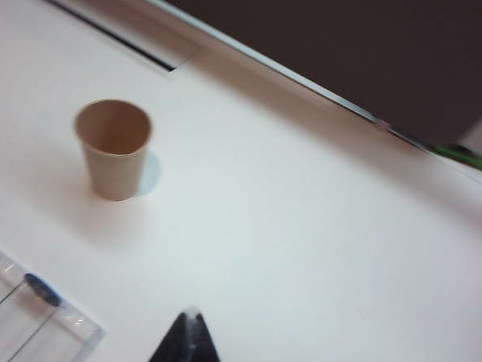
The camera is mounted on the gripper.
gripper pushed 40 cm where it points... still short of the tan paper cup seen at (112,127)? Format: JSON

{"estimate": false}

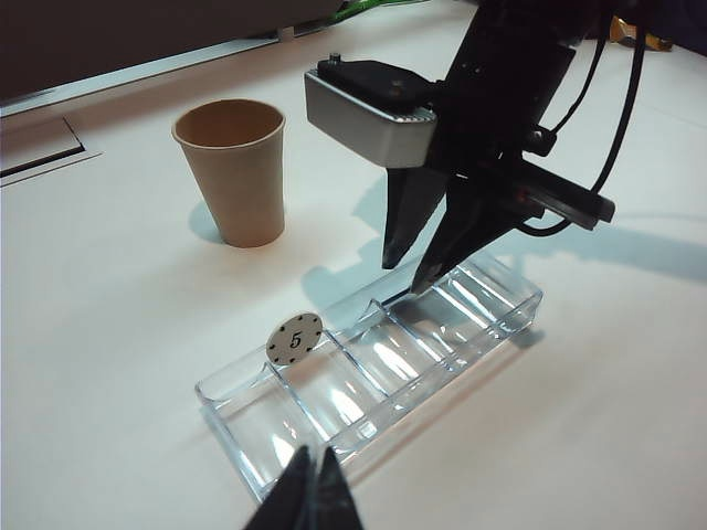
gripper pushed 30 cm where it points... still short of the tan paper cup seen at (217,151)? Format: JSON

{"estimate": false}

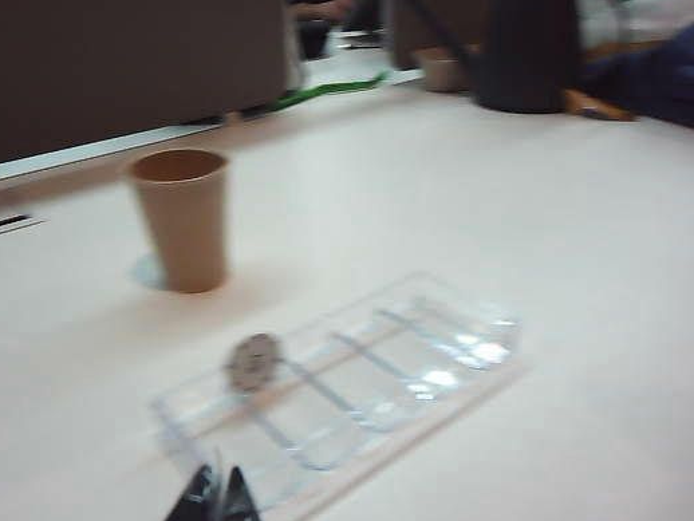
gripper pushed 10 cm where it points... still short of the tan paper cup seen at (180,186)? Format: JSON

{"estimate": true}

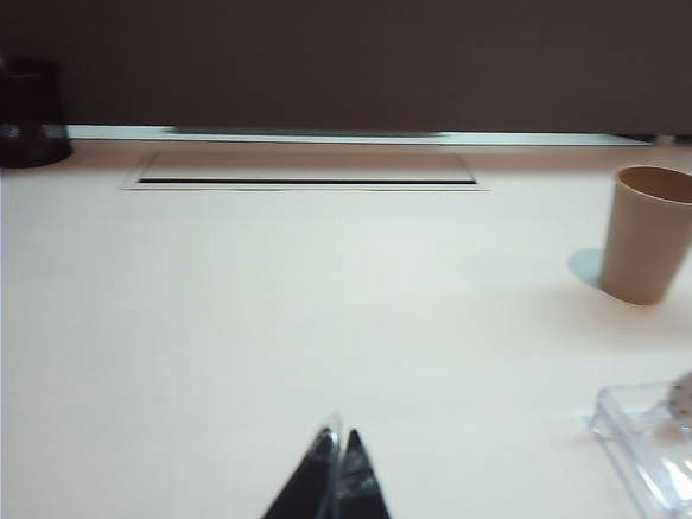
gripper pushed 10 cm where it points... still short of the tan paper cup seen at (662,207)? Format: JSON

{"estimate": true}

